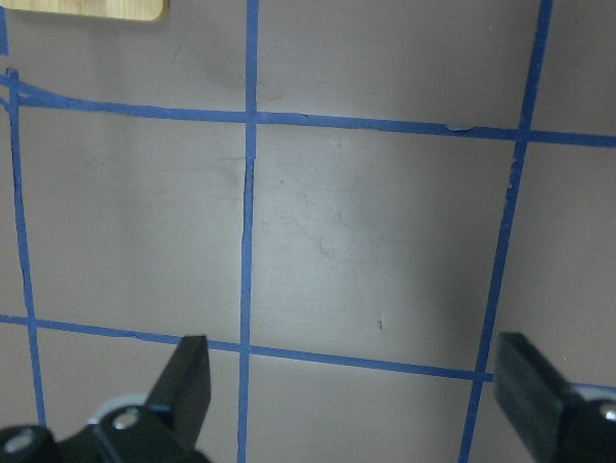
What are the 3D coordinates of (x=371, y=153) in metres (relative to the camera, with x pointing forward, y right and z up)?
(0.430, 0.058, 0.071)

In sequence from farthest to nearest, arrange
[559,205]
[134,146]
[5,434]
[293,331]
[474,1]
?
[293,331], [134,146], [559,205], [474,1], [5,434]

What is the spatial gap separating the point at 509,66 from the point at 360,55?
124mm

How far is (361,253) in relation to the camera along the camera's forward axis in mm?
458

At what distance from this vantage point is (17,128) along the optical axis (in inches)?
18.46

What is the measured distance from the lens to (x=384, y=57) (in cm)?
40.6

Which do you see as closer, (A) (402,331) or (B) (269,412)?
(A) (402,331)

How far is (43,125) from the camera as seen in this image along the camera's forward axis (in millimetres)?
465

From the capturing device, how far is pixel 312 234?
18.06 inches

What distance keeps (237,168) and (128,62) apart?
13.6 cm

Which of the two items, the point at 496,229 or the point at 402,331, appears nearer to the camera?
the point at 496,229

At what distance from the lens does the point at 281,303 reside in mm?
483

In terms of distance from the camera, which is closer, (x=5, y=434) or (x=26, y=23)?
(x=5, y=434)

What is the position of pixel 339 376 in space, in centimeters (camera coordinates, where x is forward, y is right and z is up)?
(49.8, 3.2, -15.0)

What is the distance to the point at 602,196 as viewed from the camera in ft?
1.355

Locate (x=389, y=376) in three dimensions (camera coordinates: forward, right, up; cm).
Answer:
(49.0, 8.3, -14.8)

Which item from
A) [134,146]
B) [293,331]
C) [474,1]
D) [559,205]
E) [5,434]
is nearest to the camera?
[5,434]

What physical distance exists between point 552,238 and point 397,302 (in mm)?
153

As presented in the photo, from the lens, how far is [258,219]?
0.462 meters

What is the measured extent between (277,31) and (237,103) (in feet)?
0.236

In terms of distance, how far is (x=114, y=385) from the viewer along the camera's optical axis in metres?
0.539

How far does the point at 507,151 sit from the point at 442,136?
0.187 feet

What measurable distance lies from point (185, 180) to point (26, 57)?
0.185 m
